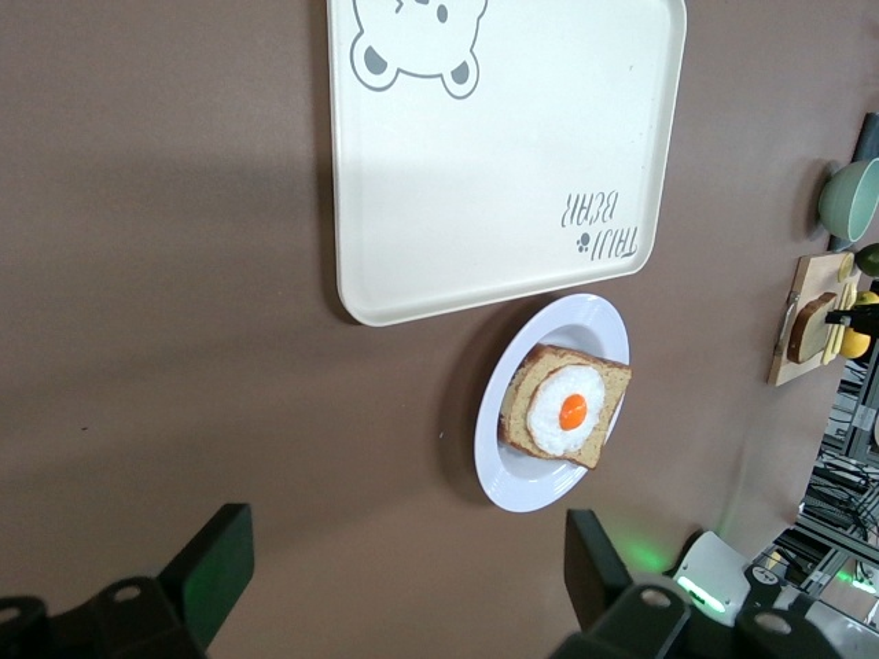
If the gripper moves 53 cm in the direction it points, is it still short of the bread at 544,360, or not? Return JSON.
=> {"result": false}
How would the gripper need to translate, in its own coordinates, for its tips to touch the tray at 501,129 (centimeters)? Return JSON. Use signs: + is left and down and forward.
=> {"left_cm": -5.5, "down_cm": -19.9, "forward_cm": 26.4}
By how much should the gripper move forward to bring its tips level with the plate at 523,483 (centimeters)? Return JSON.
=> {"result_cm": 34.1}
